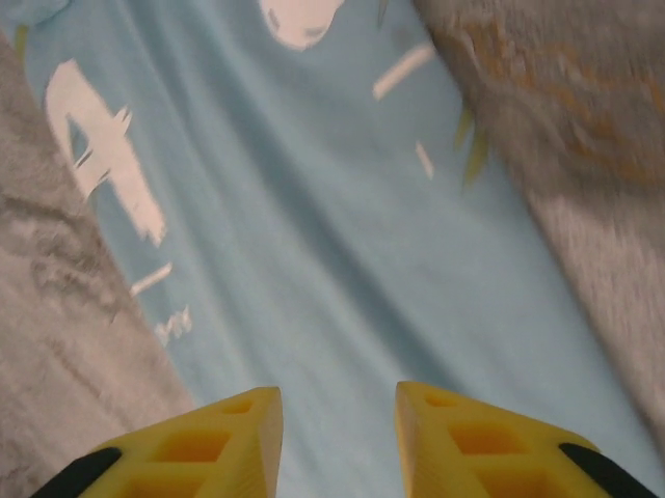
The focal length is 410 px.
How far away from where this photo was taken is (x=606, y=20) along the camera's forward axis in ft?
0.40

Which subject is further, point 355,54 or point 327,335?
point 327,335

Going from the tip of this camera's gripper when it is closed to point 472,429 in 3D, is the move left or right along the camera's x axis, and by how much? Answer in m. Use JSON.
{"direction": "right", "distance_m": 0.023}

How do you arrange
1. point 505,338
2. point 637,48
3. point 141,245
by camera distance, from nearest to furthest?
point 637,48
point 505,338
point 141,245

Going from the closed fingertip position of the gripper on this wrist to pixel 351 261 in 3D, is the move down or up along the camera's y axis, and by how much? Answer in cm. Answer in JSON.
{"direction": "up", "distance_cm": 3.0}

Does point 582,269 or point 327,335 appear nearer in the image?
point 582,269

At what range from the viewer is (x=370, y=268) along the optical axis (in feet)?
0.57

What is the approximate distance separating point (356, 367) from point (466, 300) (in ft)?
0.20

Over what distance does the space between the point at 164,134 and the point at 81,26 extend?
0.09m

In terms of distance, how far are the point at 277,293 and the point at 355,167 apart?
75 millimetres

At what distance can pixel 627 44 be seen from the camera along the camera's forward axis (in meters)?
0.12

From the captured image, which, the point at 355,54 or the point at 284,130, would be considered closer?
the point at 355,54

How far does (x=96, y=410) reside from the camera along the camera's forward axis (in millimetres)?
310

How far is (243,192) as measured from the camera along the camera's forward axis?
20.0cm

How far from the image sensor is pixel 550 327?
14.6cm

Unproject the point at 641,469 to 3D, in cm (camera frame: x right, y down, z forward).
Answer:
(10.7, 7.7, 14.1)

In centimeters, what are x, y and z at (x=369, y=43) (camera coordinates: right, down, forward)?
(1.4, -8.0, 15.7)

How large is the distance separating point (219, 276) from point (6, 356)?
29.1cm

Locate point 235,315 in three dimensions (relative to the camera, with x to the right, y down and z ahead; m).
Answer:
(-0.053, 0.036, 0.219)

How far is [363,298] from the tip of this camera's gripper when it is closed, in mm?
88

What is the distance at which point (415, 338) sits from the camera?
6.76 inches

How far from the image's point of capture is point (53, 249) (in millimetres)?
295

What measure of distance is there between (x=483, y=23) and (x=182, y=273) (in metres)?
0.19

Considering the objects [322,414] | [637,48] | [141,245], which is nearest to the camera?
[637,48]

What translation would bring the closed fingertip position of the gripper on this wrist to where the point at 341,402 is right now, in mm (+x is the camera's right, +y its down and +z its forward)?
(3, 39, 103)

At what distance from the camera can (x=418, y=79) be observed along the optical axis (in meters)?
0.15
